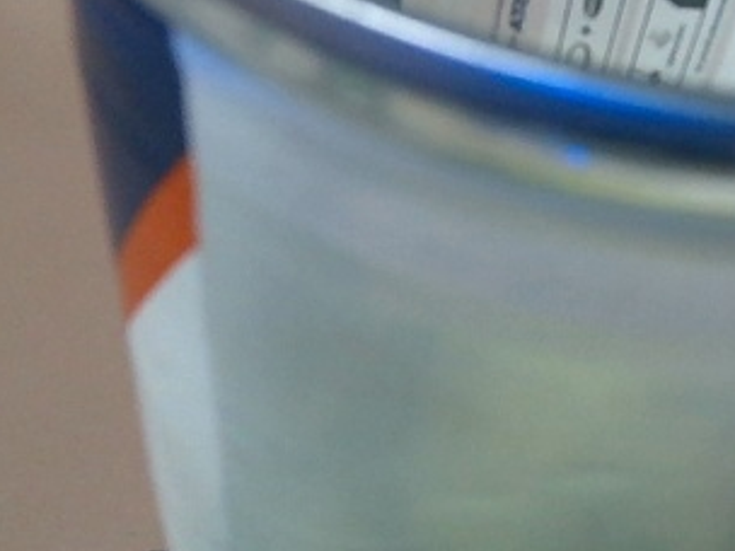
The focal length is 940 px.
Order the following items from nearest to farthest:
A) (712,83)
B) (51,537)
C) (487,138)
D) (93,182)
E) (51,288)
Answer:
(487,138) → (712,83) → (51,537) → (51,288) → (93,182)

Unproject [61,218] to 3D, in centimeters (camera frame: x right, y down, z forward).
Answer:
(-9.7, -1.8, 31.8)

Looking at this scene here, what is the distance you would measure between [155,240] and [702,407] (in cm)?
5.0

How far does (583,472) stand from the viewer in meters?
0.074

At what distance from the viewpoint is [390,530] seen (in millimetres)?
83

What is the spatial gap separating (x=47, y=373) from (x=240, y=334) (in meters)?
0.210

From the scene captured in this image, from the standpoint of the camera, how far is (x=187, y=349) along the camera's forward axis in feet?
0.290

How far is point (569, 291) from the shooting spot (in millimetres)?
69

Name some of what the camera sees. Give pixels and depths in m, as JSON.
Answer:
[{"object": "can", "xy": [516, 288], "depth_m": 0.070}]

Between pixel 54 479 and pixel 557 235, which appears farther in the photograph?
pixel 54 479

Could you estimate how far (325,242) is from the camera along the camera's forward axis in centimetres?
7.4

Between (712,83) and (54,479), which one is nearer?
(712,83)

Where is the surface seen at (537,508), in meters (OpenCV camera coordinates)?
(0.014, 0.019, 0.076)

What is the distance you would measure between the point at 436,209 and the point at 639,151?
1.5 centimetres

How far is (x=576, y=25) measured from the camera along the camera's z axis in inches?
6.28

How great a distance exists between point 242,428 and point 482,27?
0.097 m

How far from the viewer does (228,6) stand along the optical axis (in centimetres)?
7.3

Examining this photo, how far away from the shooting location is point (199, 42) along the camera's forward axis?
2.96 inches
